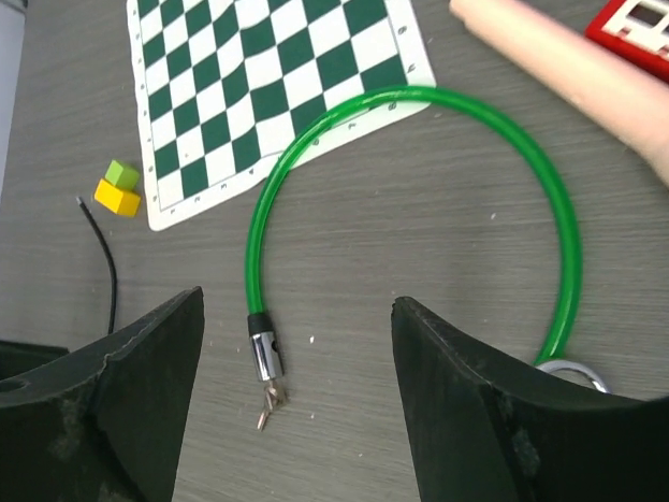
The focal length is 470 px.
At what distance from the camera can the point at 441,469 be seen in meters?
0.096

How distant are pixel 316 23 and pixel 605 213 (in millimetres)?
295

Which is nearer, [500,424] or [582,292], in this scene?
[500,424]

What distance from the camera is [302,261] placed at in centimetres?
40.7

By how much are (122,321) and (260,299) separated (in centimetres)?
20.5

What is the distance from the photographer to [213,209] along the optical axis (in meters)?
0.465

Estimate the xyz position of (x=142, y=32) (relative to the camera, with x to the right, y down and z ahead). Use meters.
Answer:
(-0.240, -0.272, 0.560)

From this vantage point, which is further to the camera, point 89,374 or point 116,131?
point 116,131

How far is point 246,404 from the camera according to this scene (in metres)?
0.416

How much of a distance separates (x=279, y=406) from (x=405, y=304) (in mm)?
296

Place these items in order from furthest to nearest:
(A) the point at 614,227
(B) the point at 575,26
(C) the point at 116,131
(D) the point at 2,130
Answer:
(D) the point at 2,130, (C) the point at 116,131, (B) the point at 575,26, (A) the point at 614,227

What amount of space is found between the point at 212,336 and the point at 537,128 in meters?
0.330

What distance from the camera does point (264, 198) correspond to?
1.380 ft

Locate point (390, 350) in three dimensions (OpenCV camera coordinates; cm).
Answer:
(4.2, 7.6, 35.9)

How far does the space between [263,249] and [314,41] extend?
7.83 inches

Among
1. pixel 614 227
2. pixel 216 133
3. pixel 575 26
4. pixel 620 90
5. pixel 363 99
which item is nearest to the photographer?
pixel 620 90

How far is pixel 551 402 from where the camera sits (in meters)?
0.065

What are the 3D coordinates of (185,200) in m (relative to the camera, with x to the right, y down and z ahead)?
(-0.160, -0.054, 0.485)

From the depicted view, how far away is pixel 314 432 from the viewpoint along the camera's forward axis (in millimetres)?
381

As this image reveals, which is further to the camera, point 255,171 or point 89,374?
point 255,171

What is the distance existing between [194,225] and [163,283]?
0.073 meters

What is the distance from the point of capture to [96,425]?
0.072 meters

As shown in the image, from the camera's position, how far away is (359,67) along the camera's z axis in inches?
15.85
